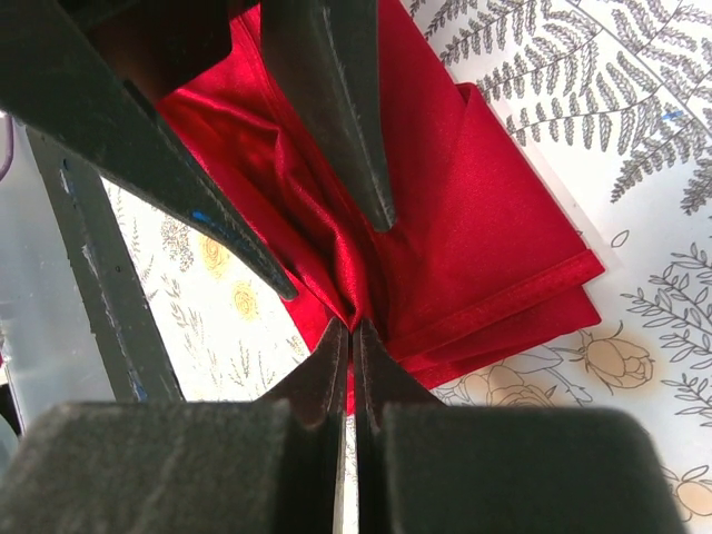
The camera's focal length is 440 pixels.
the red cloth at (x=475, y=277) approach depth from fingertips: 0.017 m.
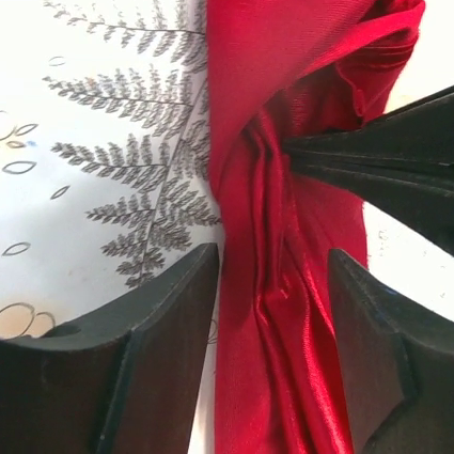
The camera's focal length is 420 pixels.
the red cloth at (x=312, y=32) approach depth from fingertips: 0.035 m.
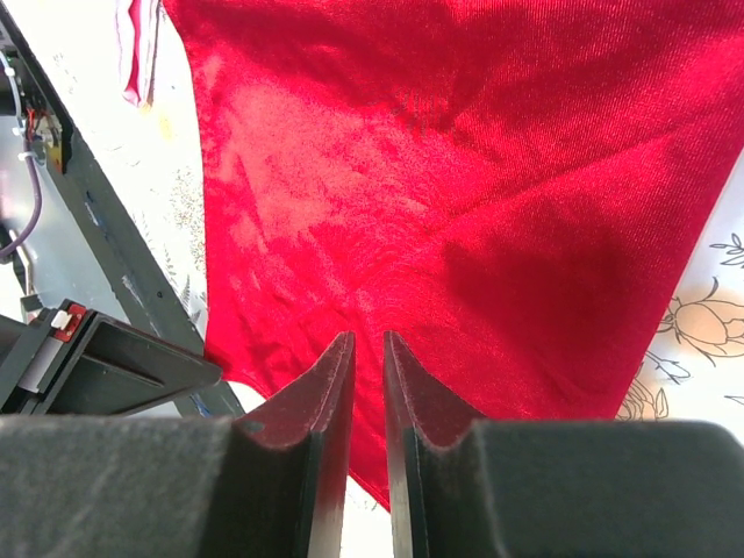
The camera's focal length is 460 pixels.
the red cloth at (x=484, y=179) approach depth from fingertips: 0.041 m.
